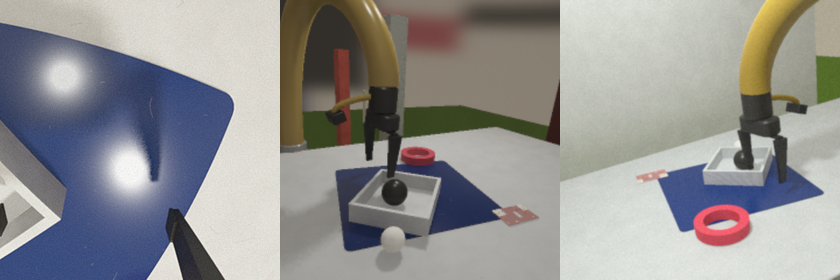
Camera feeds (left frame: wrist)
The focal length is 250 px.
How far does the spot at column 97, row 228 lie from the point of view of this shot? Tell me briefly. The spot at column 97, row 228 sits about 7.8 in away.
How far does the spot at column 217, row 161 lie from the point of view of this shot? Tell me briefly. The spot at column 217, row 161 sits about 7.8 in away.
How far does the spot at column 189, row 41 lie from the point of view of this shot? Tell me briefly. The spot at column 189, row 41 sits about 6.3 in away.
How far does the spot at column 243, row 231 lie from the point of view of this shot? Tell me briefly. The spot at column 243, row 231 sits about 9.2 in away.
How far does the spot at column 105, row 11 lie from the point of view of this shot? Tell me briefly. The spot at column 105, row 11 sits about 5.7 in away.
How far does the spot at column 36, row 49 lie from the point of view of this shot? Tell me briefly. The spot at column 36, row 49 sits about 5.6 in away.
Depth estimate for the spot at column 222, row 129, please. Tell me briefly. I'd say 7.3 in.
